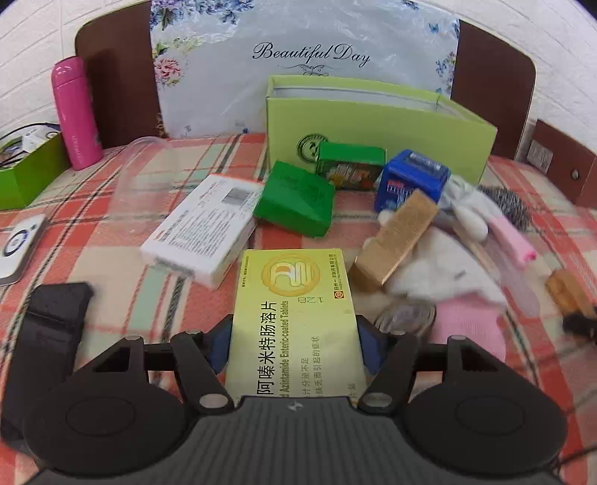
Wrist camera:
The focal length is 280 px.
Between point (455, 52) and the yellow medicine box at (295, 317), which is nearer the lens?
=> The yellow medicine box at (295, 317).
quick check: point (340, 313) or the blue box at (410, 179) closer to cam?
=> Point (340, 313).
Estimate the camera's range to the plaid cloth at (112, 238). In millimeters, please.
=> 217 mm.
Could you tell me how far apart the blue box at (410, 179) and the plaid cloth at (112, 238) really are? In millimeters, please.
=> 269 mm.
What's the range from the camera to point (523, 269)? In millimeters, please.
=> 209 mm.
